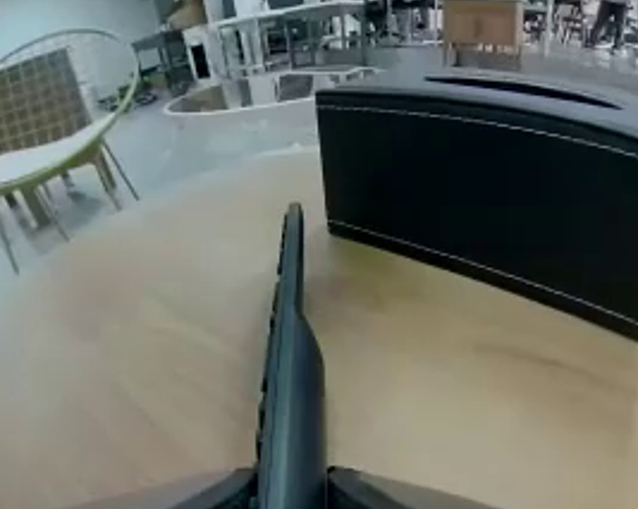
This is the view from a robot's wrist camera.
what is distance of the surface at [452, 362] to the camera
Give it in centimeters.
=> 15.5cm
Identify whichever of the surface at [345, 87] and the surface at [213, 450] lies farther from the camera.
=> The surface at [345, 87]
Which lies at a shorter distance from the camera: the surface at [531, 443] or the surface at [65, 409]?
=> The surface at [531, 443]
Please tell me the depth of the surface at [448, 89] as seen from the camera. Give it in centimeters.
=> 16.9cm
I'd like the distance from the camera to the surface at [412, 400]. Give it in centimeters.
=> 14.1cm
